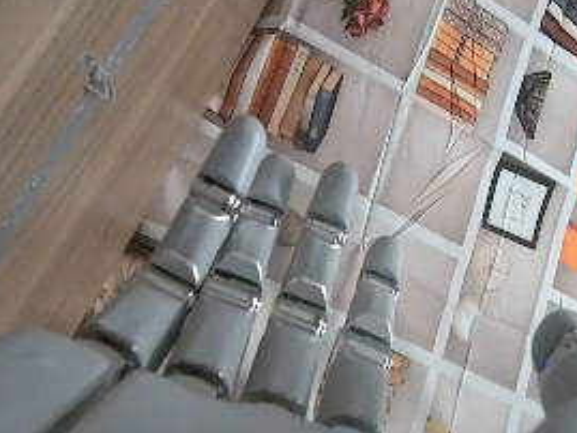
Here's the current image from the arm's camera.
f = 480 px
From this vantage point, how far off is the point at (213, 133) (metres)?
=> 0.667 m
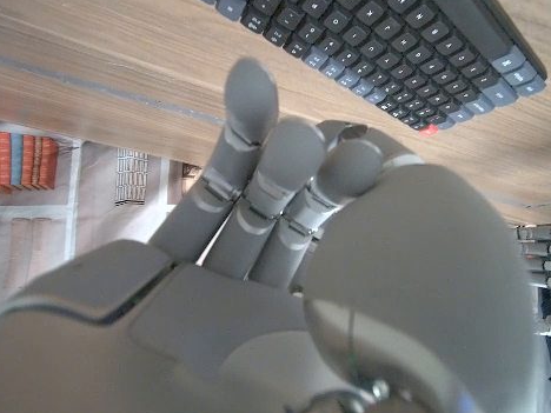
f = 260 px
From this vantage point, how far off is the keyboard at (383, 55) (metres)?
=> 0.210 m
